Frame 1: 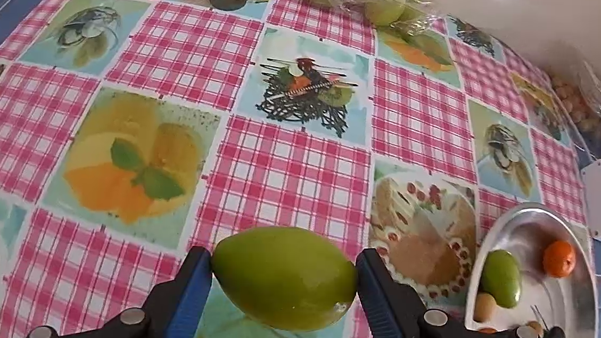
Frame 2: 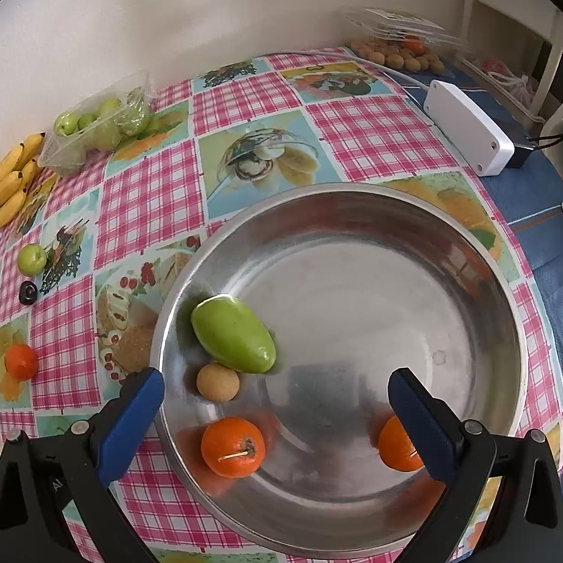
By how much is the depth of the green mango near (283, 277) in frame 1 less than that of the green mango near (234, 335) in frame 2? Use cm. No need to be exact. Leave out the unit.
5
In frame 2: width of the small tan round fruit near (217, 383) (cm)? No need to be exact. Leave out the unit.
3
